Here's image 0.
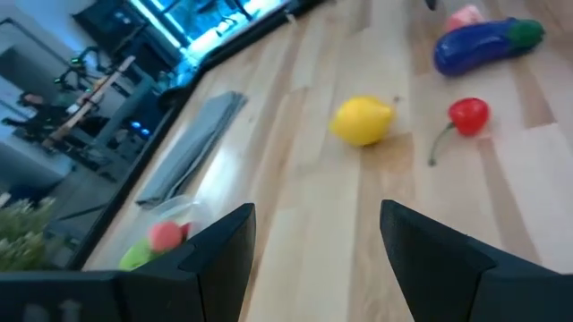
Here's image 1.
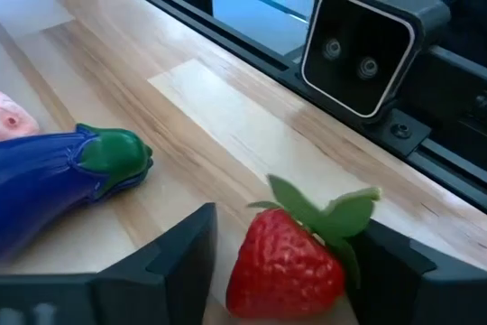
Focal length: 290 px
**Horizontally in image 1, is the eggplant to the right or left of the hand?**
left

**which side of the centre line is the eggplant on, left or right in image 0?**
right

